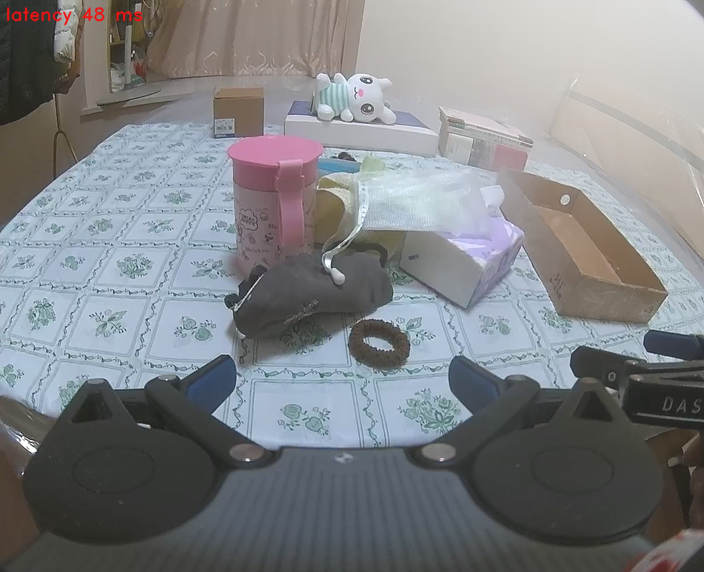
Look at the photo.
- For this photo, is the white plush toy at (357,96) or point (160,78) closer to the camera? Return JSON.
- {"value": "white plush toy at (357,96)"}
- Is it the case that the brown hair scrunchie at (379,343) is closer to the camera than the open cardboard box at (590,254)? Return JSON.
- {"value": true}
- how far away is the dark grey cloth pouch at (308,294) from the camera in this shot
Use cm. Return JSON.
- {"value_cm": 25.8}
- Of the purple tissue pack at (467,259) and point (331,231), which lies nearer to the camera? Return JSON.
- {"value": "purple tissue pack at (467,259)"}
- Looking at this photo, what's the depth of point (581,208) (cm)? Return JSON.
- {"value_cm": 55.8}
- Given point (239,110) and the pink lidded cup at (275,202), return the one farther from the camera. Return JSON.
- {"value": "point (239,110)"}
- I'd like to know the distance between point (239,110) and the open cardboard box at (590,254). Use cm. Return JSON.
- {"value_cm": 80.0}
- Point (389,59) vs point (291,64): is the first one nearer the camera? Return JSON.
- {"value": true}
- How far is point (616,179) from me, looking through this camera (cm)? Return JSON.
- {"value_cm": 113.3}
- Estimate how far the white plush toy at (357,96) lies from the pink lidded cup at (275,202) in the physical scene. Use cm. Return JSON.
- {"value_cm": 50.4}
